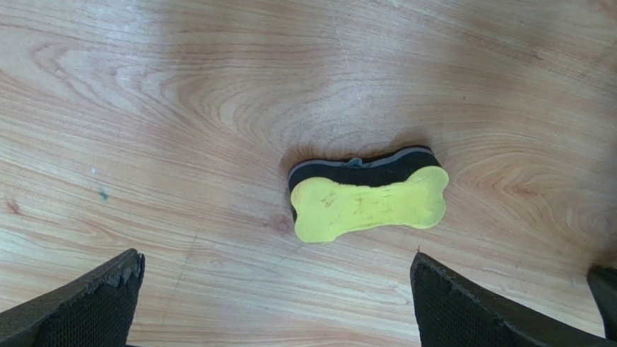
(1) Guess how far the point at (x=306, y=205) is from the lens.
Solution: 21.0cm
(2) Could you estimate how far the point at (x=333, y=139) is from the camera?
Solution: 21.6cm
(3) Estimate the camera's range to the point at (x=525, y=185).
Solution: 24.4cm
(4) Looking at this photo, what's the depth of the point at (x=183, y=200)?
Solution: 22.3cm
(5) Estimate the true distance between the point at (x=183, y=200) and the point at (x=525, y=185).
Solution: 17.5cm
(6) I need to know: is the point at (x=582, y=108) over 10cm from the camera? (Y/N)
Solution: Y
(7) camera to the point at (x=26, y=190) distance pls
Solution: 20.9cm
